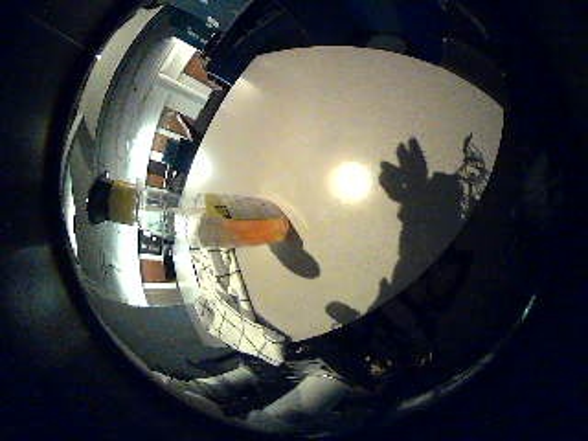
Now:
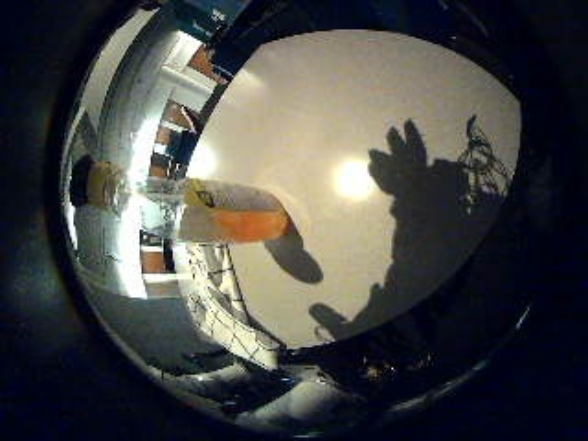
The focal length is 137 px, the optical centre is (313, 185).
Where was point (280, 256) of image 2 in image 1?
[283, 257]
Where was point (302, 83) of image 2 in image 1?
[298, 95]
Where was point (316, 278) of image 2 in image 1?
[319, 276]
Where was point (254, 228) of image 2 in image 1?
[262, 234]
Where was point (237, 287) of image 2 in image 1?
[245, 288]
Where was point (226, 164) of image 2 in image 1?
[225, 172]
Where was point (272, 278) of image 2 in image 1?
[278, 278]
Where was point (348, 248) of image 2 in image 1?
[345, 247]
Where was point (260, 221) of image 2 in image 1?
[266, 227]
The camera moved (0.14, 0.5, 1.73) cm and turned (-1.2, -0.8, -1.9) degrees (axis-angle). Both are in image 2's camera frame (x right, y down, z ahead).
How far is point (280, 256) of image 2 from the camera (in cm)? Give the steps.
In image 1: (283, 257)
Lens distortion: too large to triangulate
Estimated depth ≈ 14.8 cm
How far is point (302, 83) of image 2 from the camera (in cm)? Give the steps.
In image 1: (298, 95)
Lens distortion: too large to triangulate
Estimated depth ≈ 18.8 cm
